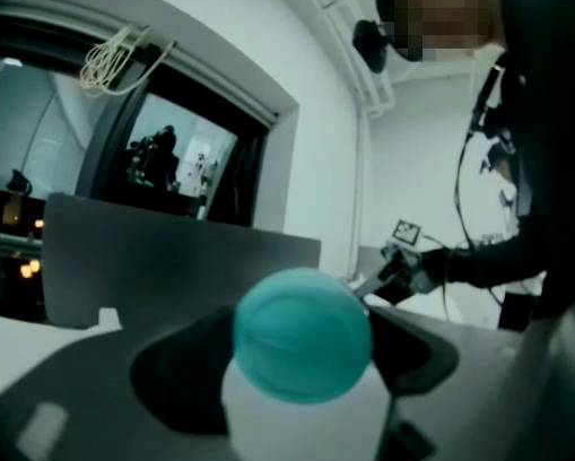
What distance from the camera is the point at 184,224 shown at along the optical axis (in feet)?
1.071

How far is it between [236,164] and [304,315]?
111.7 centimetres

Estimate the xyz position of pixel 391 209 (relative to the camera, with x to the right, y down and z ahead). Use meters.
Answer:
(1.105, -0.219, 1.616)

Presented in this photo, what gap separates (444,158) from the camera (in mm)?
1249

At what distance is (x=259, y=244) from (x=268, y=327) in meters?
0.403

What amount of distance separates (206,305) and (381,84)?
8.782 feet

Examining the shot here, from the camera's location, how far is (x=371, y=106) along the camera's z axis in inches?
62.70

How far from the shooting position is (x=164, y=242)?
0.987 feet

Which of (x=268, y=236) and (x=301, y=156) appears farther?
(x=301, y=156)

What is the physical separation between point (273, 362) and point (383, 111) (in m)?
2.562

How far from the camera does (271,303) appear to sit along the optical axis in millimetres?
74

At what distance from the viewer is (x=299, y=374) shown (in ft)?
0.226

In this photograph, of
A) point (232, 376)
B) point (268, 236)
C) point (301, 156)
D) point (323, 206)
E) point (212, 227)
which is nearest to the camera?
point (232, 376)

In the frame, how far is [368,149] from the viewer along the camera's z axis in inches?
67.72

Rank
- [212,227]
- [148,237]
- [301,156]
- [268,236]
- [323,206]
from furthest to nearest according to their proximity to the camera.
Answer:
[323,206]
[301,156]
[268,236]
[212,227]
[148,237]

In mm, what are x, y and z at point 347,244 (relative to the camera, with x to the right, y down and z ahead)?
(546, 132, 1495)

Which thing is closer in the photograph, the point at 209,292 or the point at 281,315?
the point at 281,315

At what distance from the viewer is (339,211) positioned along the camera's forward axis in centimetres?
132.6

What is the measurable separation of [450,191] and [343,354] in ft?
6.476

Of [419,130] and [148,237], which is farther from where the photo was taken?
[419,130]

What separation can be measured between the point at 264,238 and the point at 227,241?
0.376ft

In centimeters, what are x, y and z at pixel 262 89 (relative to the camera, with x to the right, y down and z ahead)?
(-14.4, -74.7, 74.4)

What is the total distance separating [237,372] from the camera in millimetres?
238
